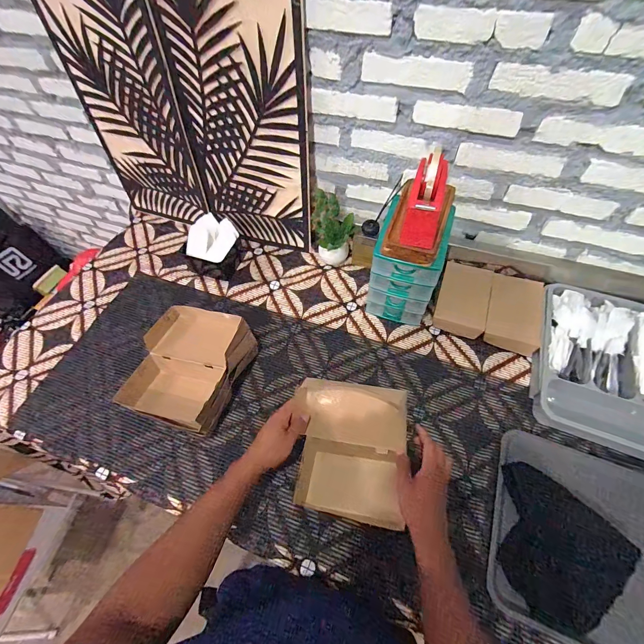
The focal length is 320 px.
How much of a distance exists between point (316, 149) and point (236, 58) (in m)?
0.227

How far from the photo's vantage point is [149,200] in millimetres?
1037

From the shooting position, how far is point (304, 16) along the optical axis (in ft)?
1.807

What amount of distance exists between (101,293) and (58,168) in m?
0.664

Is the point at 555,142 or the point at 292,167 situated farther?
the point at 292,167

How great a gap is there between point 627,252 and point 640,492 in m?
0.474

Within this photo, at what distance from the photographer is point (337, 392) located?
1.926 feet

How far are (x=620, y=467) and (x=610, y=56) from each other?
0.667m

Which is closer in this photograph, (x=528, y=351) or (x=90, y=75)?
(x=528, y=351)

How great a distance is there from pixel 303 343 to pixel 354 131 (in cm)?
47.7

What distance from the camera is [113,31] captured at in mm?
667

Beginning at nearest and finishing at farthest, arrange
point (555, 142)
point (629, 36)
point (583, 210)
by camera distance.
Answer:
point (629, 36) < point (555, 142) < point (583, 210)

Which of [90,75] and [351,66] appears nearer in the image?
[351,66]

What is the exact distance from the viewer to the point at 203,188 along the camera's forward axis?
2.955 ft

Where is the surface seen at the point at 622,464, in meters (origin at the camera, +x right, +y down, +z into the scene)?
(0.540, 0.256, 0.583)

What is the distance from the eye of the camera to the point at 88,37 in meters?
0.698

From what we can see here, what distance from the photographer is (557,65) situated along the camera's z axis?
1.646ft

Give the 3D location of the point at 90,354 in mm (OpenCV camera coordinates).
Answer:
(-560, 79, 786)

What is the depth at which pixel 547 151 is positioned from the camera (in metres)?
0.596

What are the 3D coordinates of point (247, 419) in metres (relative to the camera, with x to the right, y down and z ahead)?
(-0.155, 0.203, 0.672)

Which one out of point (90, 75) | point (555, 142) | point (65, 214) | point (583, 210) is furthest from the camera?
point (65, 214)

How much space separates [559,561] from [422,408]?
0.303 meters

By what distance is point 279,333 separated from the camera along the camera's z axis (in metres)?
0.779
